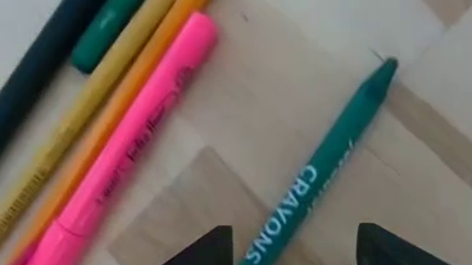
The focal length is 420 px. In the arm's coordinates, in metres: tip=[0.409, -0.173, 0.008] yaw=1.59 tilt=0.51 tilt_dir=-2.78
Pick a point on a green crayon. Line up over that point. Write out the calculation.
Green crayon: at (311, 195)
Going straight down, the gripper lands at: (302, 243)
Gap right in the picture ≈ 0.003 m
Gap up in the picture ≈ 0.013 m
Picture right, in the arm's axes = (cos(yaw), sin(yaw)) = (cos(1.59), sin(1.59)) = (-0.019, 1.000)
Picture up, in the arm's axes = (-sin(yaw), cos(yaw)) = (-1.000, -0.019)
Move = gap right × picture right + gap up × picture up = 0.003 × (-0.019, 1.000) + 0.013 × (-1.000, -0.019) = (-0.013, 0.003) m
Goal = tip + move = (0.409, -0.173) + (-0.013, 0.003) = (0.396, -0.170) m
Length of the move = √((-0.013)² + 0.003²) = 0.013 m
Lined up before the move (within 0.02 m)? 0.013 < 0.02, so yes
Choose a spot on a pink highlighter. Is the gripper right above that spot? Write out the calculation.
Pink highlighter: at (122, 169)
Going straight down, the gripper lands at: (302, 243)
Gap right in the picture ≈ -0.053 m
Gap up in the picture ≈ 0.022 m
Picture right, in the arm's axes = (cos(yaw), sin(yaw)) = (cos(1.59), sin(1.59)) = (-0.019, 1.000)
Picture up, in the arm's axes = (-sin(yaw), cos(yaw)) = (-1.000, -0.019)
Move = gap right × picture right + gap up × picture up = -0.053 × (-0.019, 1.000) + 0.022 × (-1.000, -0.019) = (-0.021, -0.053) m
Goal = tip + move = (0.409, -0.173) + (-0.021, -0.053) = (0.388, -0.226) m
Length of the move = √((-0.021)² + (-0.053)²) = 0.057 m
Lined up (within 0.02 m)? 0.057 ≥ 0.02, so no
